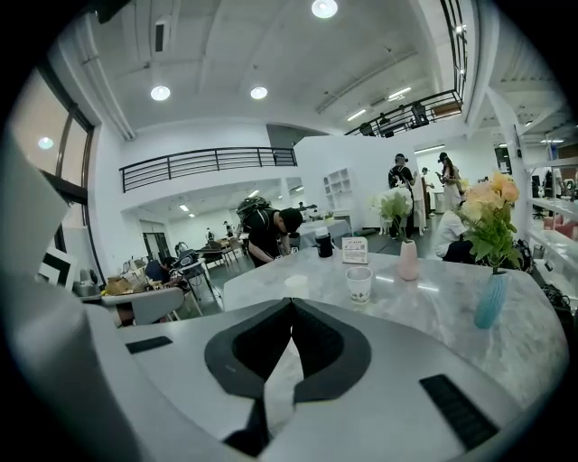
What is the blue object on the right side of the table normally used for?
Holding flowers.
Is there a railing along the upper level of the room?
Yes, there is.
Taking depth into account, what's the distance between the white cup located at (297, 286) and the patterned cup located at (360, 284)?
roughly 0.17 meters
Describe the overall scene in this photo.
A gripper reaches toward a pale marble-look table holding cups, a small sign and vases of flowers. Behind it is a bright, high-ceilinged white room with an upper level behind dark railings. Several people are standing or working around the room.
